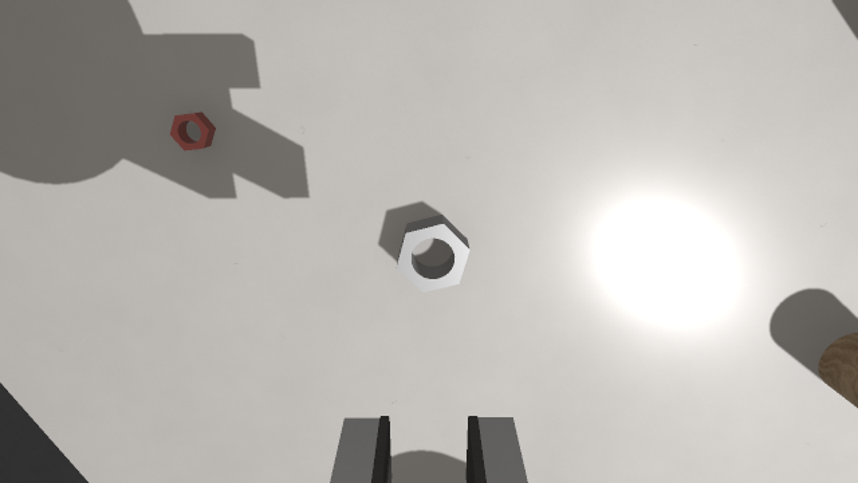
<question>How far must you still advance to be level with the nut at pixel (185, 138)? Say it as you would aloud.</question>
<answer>Four inches.</answer>
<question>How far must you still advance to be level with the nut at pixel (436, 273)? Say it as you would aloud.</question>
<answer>Four inches.</answer>
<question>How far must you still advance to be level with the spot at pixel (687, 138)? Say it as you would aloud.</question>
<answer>Four inches.</answer>
